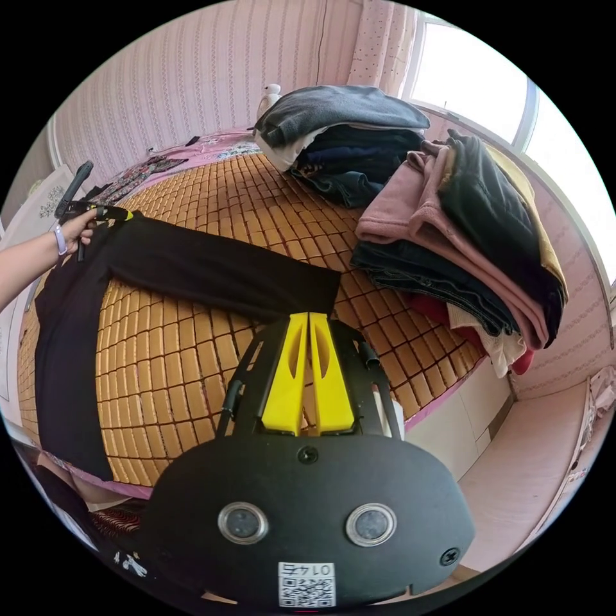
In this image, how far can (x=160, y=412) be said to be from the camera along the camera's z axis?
0.15 m

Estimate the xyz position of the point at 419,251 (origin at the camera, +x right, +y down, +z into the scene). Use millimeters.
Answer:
(98, -55, 136)

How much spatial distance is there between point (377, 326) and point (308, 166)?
288 millimetres

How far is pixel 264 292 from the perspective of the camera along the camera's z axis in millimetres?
221

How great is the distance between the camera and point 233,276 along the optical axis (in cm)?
22.9

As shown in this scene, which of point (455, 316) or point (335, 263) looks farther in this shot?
point (335, 263)

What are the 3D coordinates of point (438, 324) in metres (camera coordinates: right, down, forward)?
(0.180, 0.015, 0.212)

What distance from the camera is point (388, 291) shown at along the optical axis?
0.23m

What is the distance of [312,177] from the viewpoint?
30.8 cm

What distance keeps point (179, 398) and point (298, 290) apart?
193 mm

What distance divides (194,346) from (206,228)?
229mm

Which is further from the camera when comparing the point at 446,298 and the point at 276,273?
the point at 276,273

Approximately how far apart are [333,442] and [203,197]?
0.51 meters

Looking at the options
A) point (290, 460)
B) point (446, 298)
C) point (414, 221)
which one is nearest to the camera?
point (290, 460)

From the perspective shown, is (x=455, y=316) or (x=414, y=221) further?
(x=455, y=316)

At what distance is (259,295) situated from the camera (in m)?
0.22

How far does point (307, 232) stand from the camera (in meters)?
0.28

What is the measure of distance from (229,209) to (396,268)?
33.9cm

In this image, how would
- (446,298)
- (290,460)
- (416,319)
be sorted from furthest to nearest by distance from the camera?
1. (416,319)
2. (446,298)
3. (290,460)

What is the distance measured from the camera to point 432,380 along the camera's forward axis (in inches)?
7.03

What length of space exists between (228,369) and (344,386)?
6.10 inches

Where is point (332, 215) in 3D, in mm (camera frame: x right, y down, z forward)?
(43, -186, 309)

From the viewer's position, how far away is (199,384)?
16.8 cm
